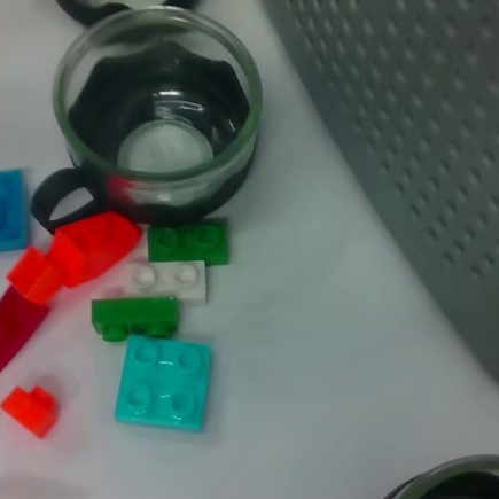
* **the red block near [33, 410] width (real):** 0.7 in.
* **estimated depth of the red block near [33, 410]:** 9.7 in.
